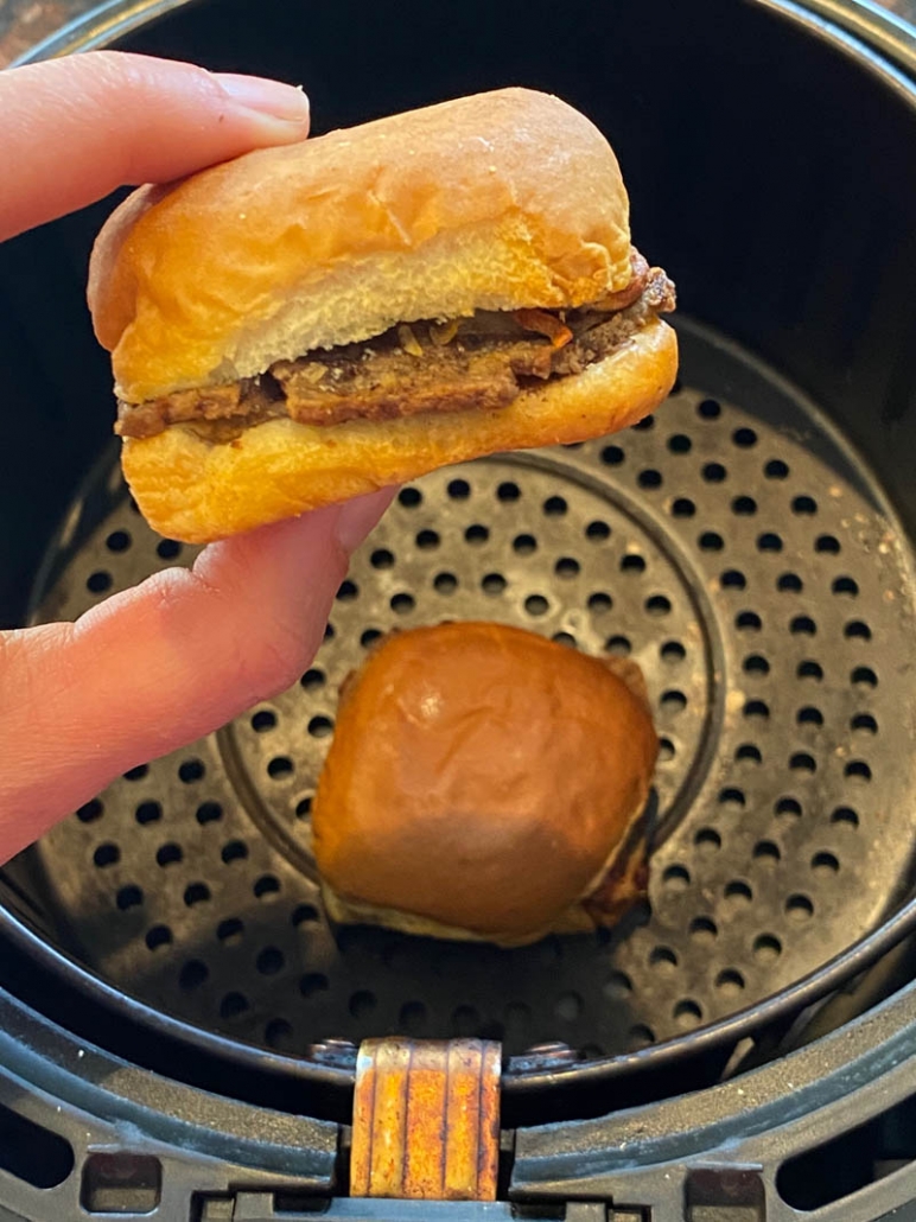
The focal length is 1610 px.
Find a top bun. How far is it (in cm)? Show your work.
Position in the image: (361, 240)
Endpoints: (93, 306), (617, 173)
Size in the image = sqrt((617 - 93)^2 + (306 - 173)^2) = 541 px
Real size: about 5.9 cm
Depth = focal length * real size / size in the image = 1610 * 5.9 / 541 = 17.6 cm
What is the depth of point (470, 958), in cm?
24.8
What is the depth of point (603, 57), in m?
0.259
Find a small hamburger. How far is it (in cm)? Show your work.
Position in the image: (373, 310)
Endpoints: (119, 382), (627, 241)
Size in the image = sqrt((627 - 119)^2 + (382 - 241)^2) = 527 px
Real size: about 5.9 cm
Depth = focal length * real size / size in the image = 1610 * 5.9 / 527 = 18.0 cm
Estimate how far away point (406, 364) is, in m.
0.187
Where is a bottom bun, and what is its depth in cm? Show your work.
Position in the image: (381, 451)
Endpoints: (137, 500), (674, 377)
Size in the image = sqrt((674 - 137)^2 + (500 - 377)^2) = 551 px
Real size: about 6.4 cm
Depth = focal length * real size / size in the image = 1610 * 6.4 / 551 = 18.7 cm
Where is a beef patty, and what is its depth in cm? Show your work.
Position in the image: (413, 368)
Endpoints: (120, 432), (672, 310)
Size in the image = sqrt((672 - 120)^2 + (432 - 310)^2) = 565 px
Real size: about 6.5 cm
Depth = focal length * real size / size in the image = 1610 * 6.5 / 565 = 18.5 cm
